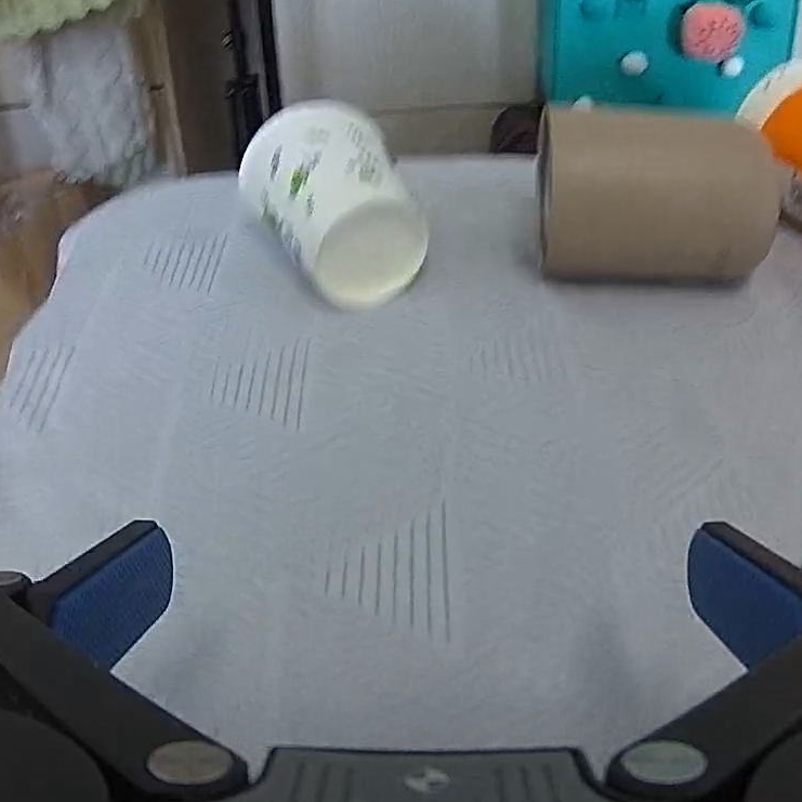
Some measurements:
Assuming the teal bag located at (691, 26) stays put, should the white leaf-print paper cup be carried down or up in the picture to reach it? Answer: Up
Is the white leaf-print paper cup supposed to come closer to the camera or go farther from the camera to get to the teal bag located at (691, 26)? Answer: Farther
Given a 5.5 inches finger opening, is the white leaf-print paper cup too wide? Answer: No
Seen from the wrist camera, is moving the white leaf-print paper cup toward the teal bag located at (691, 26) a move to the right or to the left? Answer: Right
